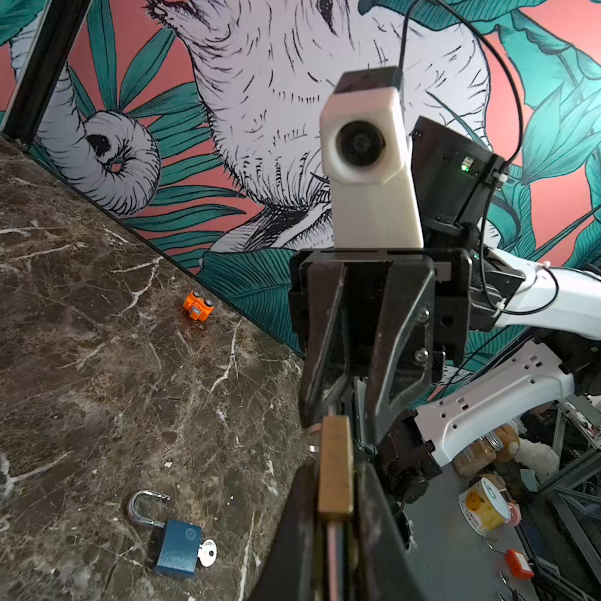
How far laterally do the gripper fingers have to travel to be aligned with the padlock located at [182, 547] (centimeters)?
Looks like 13.3 centimeters to the left.

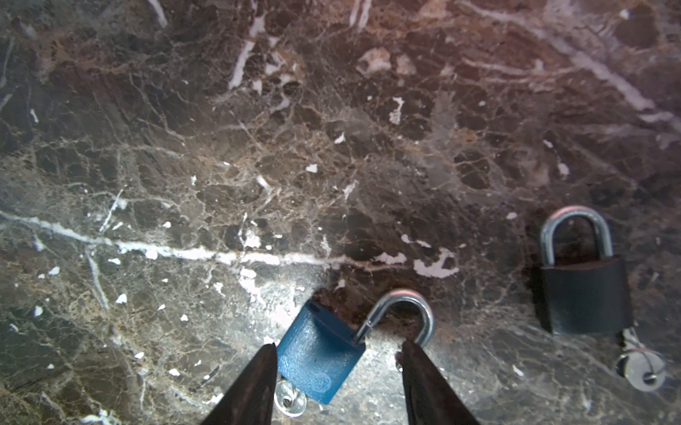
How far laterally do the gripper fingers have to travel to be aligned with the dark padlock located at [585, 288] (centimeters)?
Looks like 10.4 centimeters to the right.

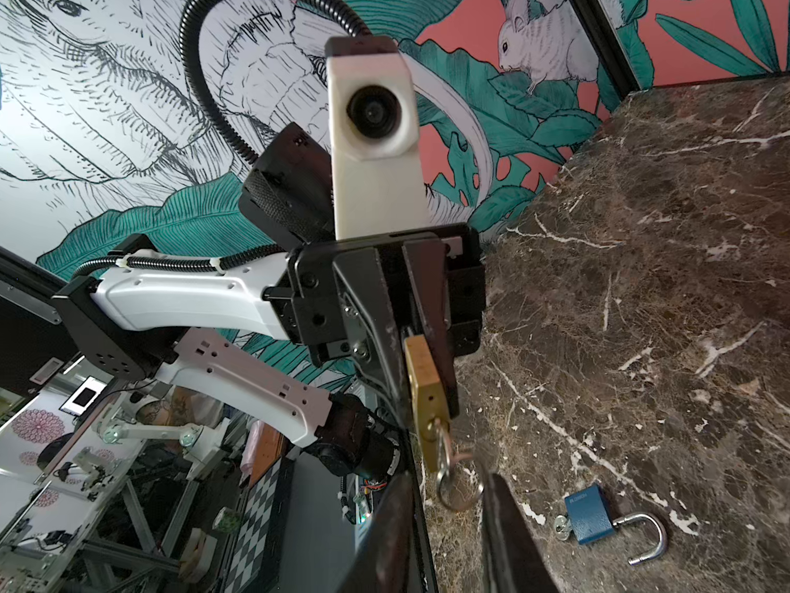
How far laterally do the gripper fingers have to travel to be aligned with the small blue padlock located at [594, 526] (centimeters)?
Looks like 13.4 centimeters to the right.

